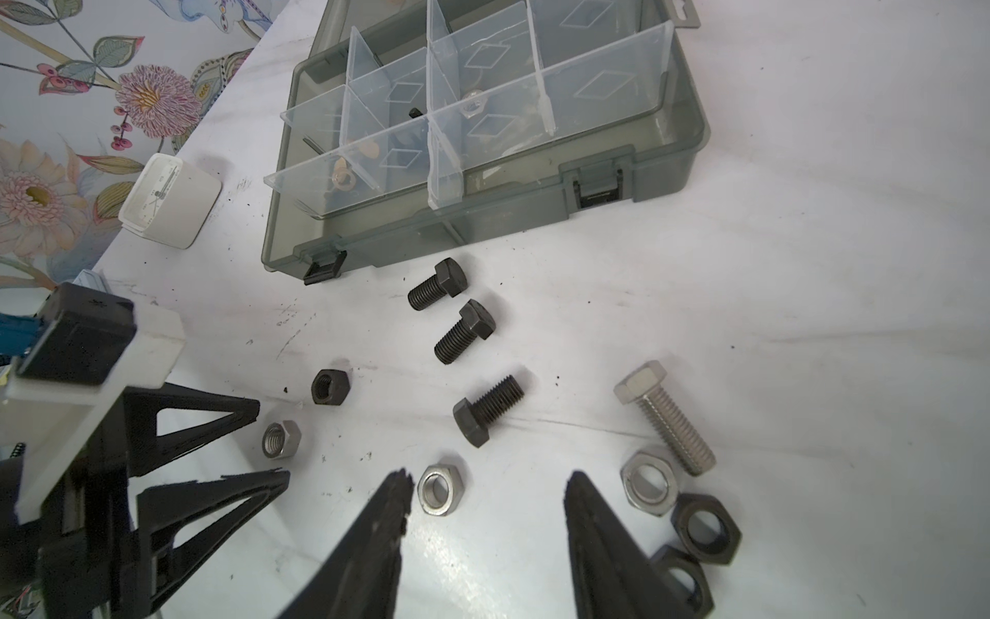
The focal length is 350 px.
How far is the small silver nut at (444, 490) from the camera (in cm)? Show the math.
Actual size: about 2.7 cm
Edge pixels: (417, 490), (463, 490)
Apparent size = 463 - 417 = 46 px
Distance = focal length * actual size / apparent size = 350 * 2.7 / 46 = 20.5 cm
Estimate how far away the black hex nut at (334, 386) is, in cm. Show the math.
Actual size: about 2.9 cm
Edge pixels: (311, 385), (349, 388)
Apparent size = sqrt((349 - 311)^2 + (388 - 385)^2) = 38 px
Distance = focal length * actual size / apparent size = 350 * 2.9 / 38 = 26.7 cm
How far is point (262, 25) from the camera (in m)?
0.525
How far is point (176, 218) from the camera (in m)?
0.374
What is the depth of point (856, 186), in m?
0.180
